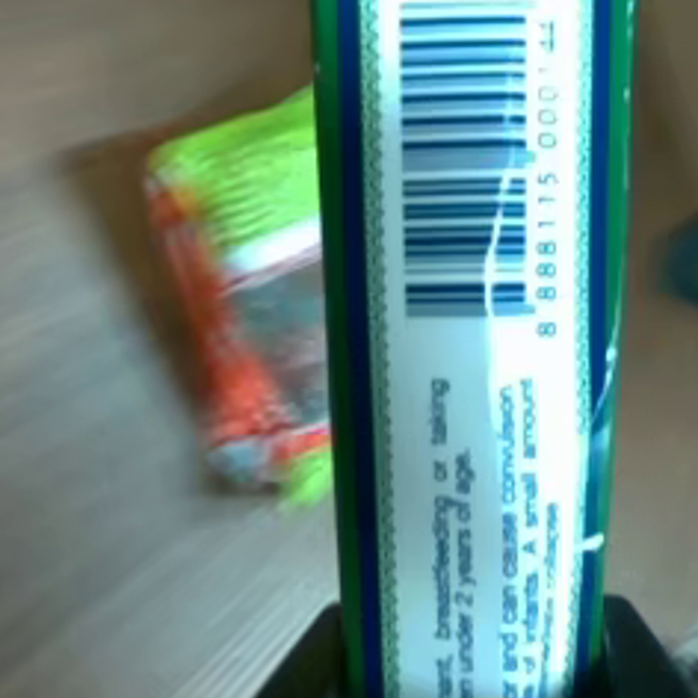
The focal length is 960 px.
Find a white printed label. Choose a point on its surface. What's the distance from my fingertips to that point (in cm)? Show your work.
Where the fingertips would meet: pixel (470, 648), depth ~ 9.5 cm
White printed label: pixel (483, 39), depth ~ 6.4 cm
Ahead = object depth - fingertip depth = 6.4 - 9.5 = -3.1 cm
Right of the fingertips ~ 0.1 cm
Down from the fingertips ~ -5.2 cm
Straight-line distance = sqrt(ahead**2 + right**2 + down**2) = sqrt((-3.1)**2 + 0.1**2 + (-5.2)**2) = 6.1 cm
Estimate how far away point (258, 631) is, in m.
0.370
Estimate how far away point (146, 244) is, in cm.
36.1
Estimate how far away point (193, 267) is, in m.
0.362
